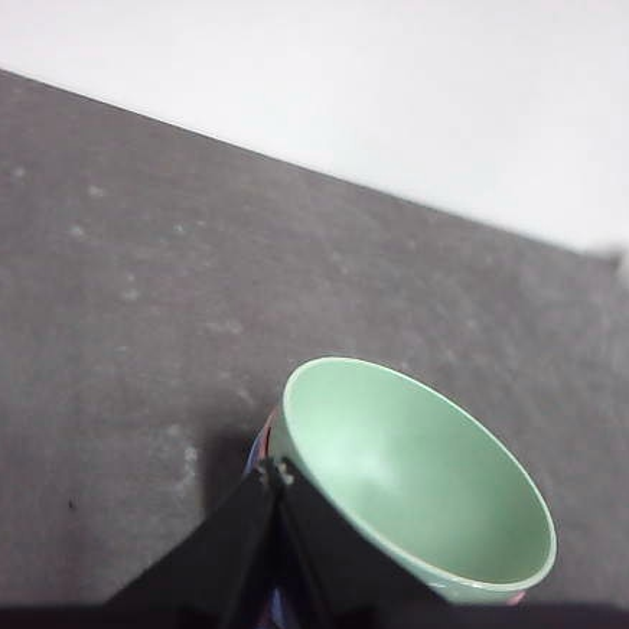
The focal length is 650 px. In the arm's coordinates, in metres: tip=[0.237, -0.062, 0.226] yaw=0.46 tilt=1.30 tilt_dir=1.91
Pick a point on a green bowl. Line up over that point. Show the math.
Green bowl: pixel (416, 484)
Going straight down, the gripper lands: below the picture
Error right in the picture ≈ 0.154 m
Error up in the picture ≈ 0.171 m
Picture right, in the arm's axes = (cos(yaw), sin(yaw)) = (cos(0.46), sin(0.46)) = (0.896, 0.444)
Picture up, in the arm's axes = (-sin(yaw), cos(yaw)) = (-0.444, 0.896)
Move = error right · picture right + error up · picture up = 0.154 · (0.896, 0.444) + 0.171 · (-0.444, 0.896) = (0.062, 0.222) m
Goal = tip + move = (0.237, -0.062) + (0.062, 0.222) = (0.299, 0.160) m
Distance to move = √(0.062² + 0.222²) = 0.230 m
Lined up before the move (within 0.02 m)? 0.230 ≥ 0.02, so no
